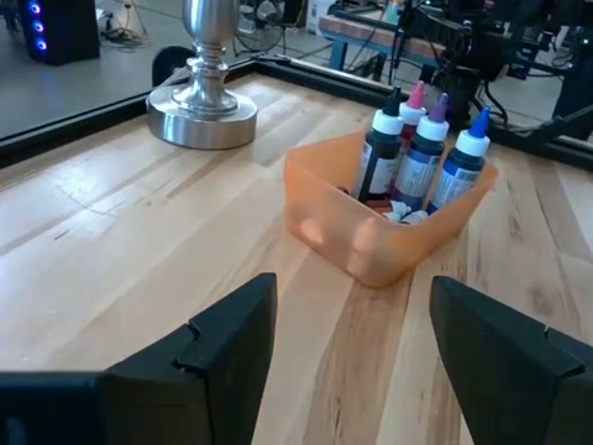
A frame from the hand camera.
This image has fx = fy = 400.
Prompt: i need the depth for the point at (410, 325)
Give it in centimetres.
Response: 30.6 cm.

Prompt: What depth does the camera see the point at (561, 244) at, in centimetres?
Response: 43.7 cm.

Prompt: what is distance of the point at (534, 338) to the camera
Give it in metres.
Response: 0.068 m.

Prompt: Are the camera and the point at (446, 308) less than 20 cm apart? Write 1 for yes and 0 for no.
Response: 1

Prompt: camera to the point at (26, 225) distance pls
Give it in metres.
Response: 0.334 m.

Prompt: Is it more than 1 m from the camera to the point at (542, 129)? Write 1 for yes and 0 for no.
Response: 0

